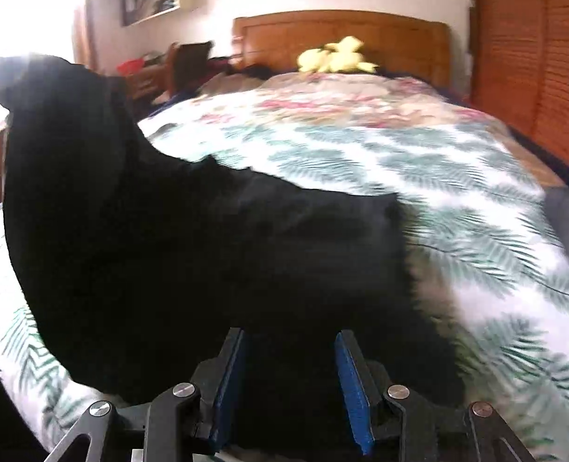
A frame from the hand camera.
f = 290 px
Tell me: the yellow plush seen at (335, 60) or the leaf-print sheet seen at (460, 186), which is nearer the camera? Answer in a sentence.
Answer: The leaf-print sheet is nearer.
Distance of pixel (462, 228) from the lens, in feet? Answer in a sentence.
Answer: I'd estimate 1.0ft.
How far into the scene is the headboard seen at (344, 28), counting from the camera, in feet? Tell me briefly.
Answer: 5.0ft.
